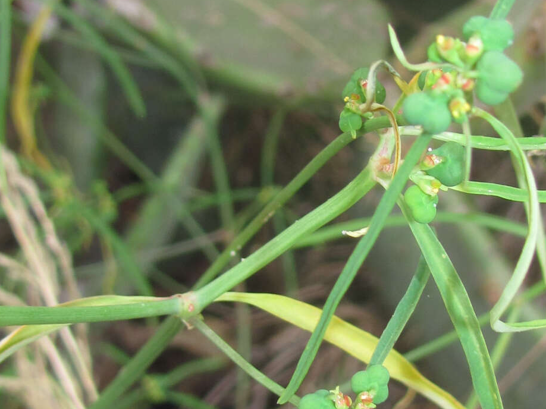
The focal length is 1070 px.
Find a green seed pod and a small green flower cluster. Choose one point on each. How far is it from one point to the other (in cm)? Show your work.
Green seed pod: at (489, 32), depth ≈ 10.2 cm
Small green flower cluster: at (454, 103), depth ≈ 10.3 cm
Offset across the image ≈ 0.7 cm
Depth offset = 10.3 - 10.2 = 0.1 cm
Total distance = √(offset across the image² + depth offset²) = √(0.7² + 0.1²) = 0.7 cm
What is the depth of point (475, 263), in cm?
22.2
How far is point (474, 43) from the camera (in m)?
0.103
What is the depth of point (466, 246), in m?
0.222
